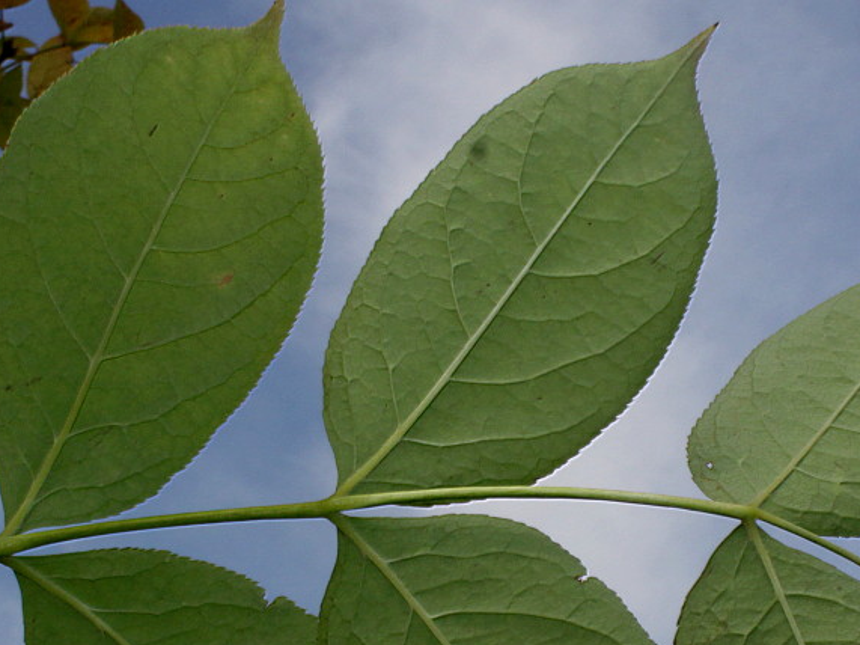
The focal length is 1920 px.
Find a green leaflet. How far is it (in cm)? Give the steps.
Pixel: (134, 264)
Endpoints: (12, 531), (274, 6)
Size in the image = sqrt((274 - 12)^2 + (531 - 6)^2) = 587 px
Real size: about 9.0 cm
Distance from the camera = focal length * real size / size in the image = 1920 * 9.0 / 587 = 29.4 cm
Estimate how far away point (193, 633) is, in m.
0.301
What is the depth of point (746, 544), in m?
0.311
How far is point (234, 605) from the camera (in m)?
0.302
